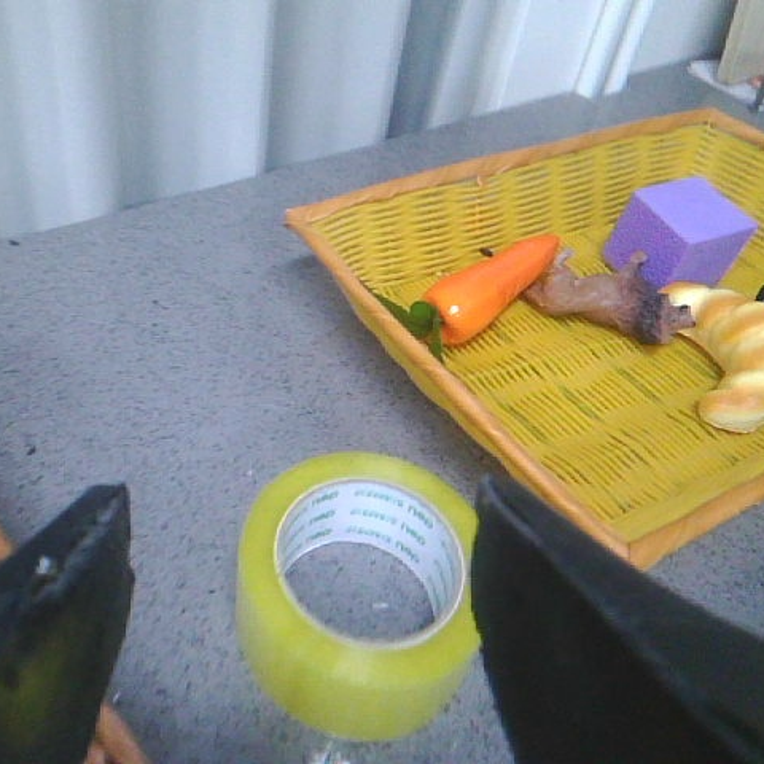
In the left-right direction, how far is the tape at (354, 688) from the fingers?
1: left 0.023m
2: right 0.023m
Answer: 2
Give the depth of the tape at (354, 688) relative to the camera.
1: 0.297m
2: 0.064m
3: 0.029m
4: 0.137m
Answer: 1
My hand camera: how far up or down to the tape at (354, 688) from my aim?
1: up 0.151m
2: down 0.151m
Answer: 2
